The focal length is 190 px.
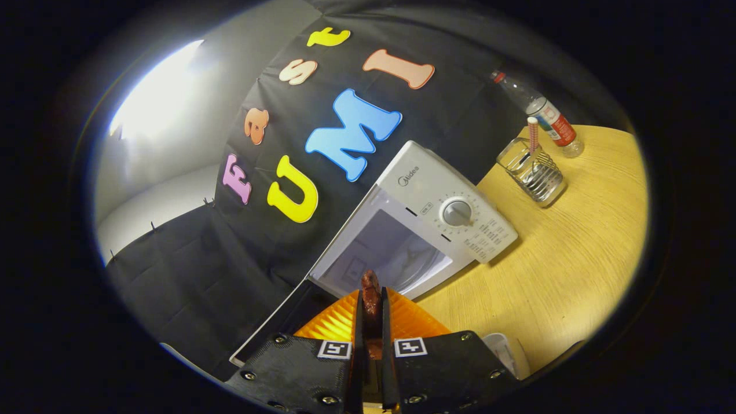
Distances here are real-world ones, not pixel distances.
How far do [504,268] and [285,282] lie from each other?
114.0 centimetres

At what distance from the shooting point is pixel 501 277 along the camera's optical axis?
0.696ft

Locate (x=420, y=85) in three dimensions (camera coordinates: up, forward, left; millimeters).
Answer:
(504, 533, -182)

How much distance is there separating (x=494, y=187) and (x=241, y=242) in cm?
138.3

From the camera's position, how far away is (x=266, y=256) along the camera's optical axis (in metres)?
1.048

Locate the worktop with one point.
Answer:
(575, 248)

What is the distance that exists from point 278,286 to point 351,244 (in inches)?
37.73

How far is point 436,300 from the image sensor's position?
0.308 meters

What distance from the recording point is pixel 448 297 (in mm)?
283

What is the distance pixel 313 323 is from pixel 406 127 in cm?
67.0

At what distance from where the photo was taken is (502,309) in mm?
165

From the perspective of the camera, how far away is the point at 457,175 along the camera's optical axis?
217 mm

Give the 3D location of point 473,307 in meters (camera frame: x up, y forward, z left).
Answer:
(-0.172, 0.213, -0.159)

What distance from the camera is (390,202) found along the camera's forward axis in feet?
0.811

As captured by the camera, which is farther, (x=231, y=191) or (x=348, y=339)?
(x=231, y=191)

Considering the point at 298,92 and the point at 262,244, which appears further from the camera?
the point at 262,244

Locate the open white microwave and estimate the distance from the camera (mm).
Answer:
(428,190), 226 mm

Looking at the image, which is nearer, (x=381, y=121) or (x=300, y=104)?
(x=381, y=121)

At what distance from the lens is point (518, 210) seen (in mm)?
267
